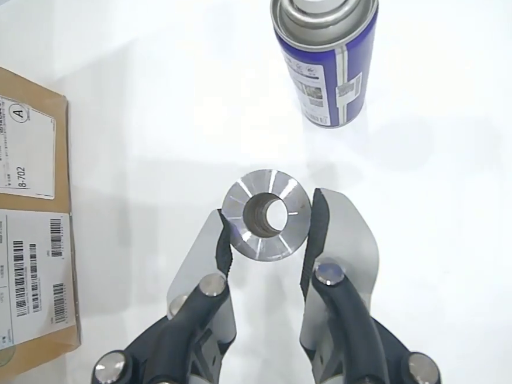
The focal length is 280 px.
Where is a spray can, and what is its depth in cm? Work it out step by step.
Pixel: (328, 67)
Endpoints: (271, 21), (374, 36)
Apparent span = √((374 − 271)² + (36 − 21)²) = 104 px
Real span ≈ 4.3 cm
Depth = focal length × real span / apparent span = 280 × 4.3 / 104 = 11.6 cm
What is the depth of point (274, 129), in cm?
21.3
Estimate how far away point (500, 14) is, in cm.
17.7
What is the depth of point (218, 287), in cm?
8.4
